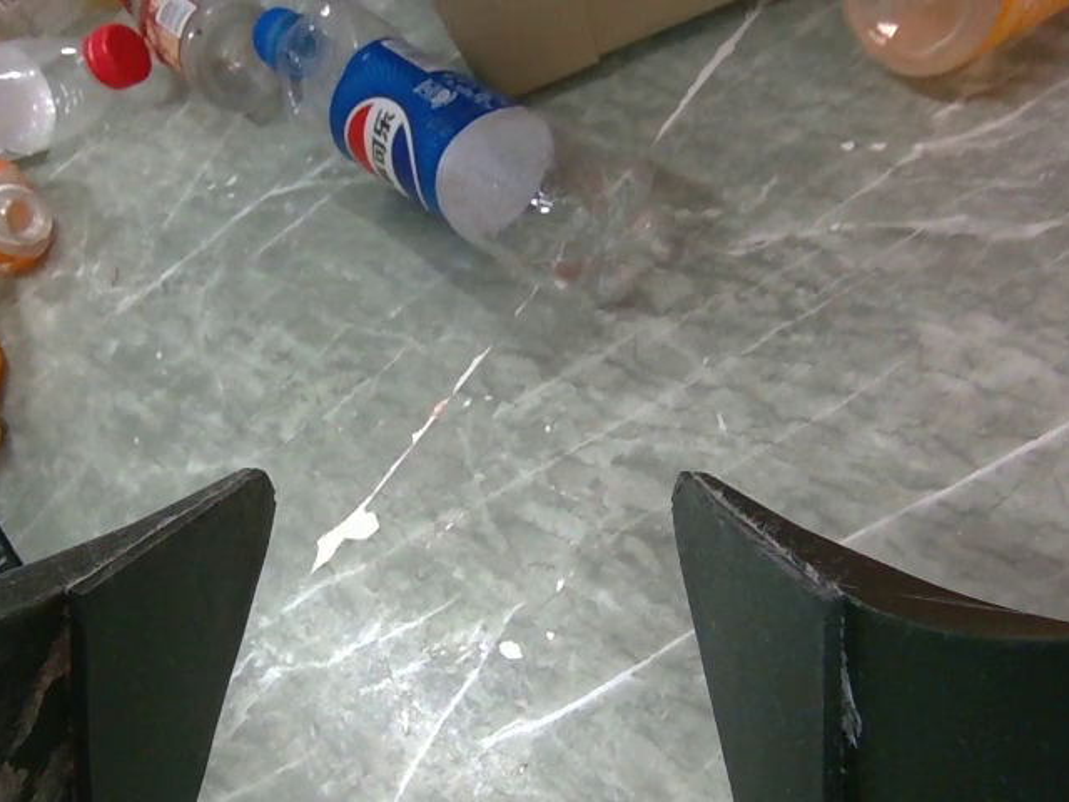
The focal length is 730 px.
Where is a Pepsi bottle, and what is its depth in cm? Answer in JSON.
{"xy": [543, 199], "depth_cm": 29.8}
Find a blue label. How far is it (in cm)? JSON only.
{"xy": [406, 104], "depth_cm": 27.9}
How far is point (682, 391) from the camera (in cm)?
26.6
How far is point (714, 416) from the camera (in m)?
0.259
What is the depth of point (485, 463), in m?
0.283
